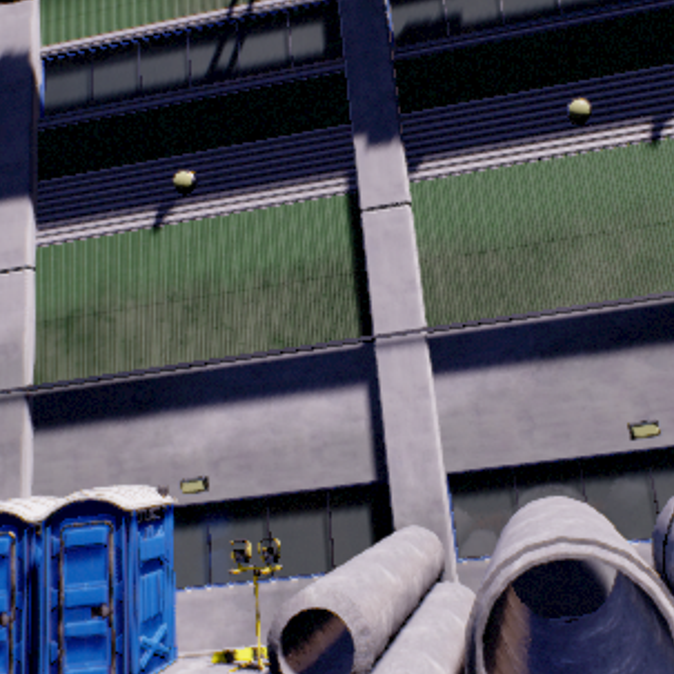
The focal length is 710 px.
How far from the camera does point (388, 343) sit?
43.1 feet

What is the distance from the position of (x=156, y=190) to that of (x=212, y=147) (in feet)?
4.77

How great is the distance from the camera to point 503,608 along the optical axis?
987 centimetres

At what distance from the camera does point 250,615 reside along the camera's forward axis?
13.3 m

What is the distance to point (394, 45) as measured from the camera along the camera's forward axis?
1429cm

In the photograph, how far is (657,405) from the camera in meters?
11.9

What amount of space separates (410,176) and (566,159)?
3.02 meters

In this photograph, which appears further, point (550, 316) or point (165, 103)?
point (165, 103)

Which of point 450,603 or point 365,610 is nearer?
point 365,610

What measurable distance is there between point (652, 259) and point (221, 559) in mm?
9565

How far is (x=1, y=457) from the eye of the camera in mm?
14924

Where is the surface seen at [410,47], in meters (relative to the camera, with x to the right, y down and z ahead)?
(1.52, -5.99, 14.09)

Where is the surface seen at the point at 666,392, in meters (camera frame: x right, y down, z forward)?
(5.71, 0.94, 11.87)

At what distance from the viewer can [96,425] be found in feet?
48.3

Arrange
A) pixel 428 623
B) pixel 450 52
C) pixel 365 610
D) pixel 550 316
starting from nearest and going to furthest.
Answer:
pixel 365 610
pixel 428 623
pixel 550 316
pixel 450 52

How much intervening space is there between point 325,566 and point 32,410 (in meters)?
6.65

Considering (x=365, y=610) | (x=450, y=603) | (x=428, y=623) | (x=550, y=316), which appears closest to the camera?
(x=365, y=610)

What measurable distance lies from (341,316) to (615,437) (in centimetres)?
541

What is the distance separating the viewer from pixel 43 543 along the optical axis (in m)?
12.2

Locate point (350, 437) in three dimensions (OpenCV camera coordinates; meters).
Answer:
(0.30, 1.77, 13.30)

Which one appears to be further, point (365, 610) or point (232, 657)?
point (232, 657)

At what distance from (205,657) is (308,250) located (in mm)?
7427

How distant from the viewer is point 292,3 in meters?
15.0
